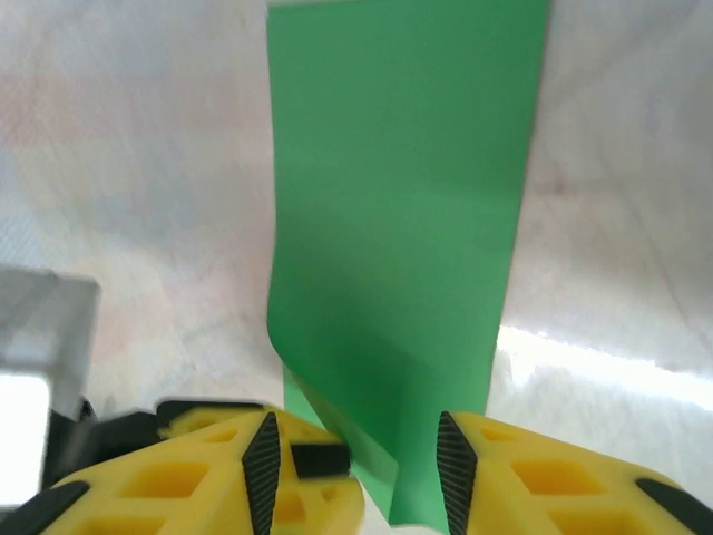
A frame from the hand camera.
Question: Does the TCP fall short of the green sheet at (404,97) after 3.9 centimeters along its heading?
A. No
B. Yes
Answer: B.

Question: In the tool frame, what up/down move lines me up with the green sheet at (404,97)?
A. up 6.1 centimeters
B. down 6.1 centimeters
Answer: A.

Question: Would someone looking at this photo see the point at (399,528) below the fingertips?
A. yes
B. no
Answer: A.

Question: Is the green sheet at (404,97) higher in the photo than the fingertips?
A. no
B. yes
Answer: B.

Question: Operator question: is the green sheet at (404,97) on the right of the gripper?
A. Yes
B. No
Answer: A.

